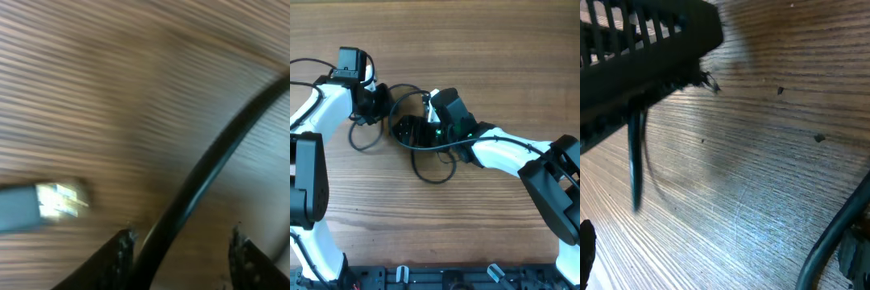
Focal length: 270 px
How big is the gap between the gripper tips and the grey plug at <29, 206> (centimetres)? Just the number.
5.5
